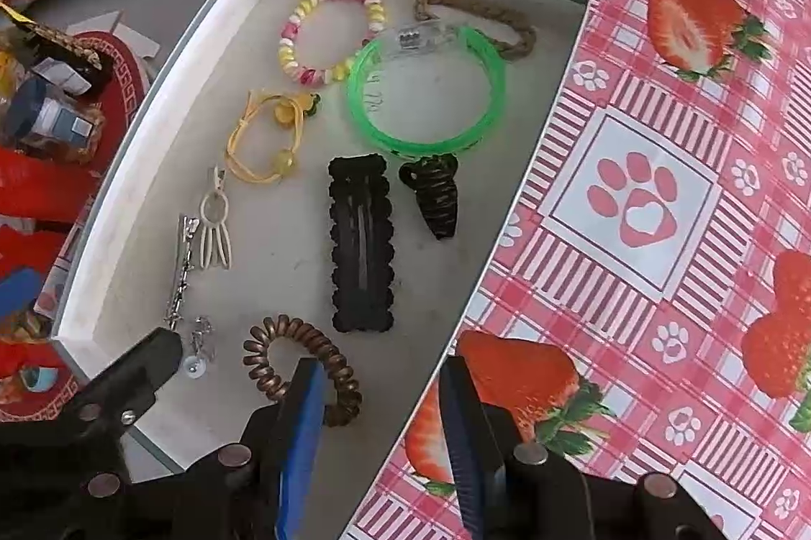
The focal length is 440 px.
The estimated width of the black hair clip near x=360, y=206 is 1 inch.
Checking the black hair clip near x=360, y=206 against the shallow white tray, the one with less depth is the black hair clip.
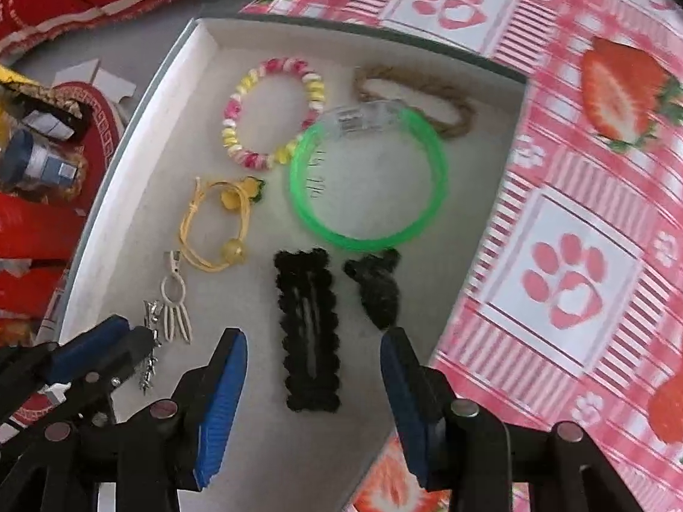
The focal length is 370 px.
The estimated width of the black scalloped snap clip near x=306, y=297 is 1 inch.
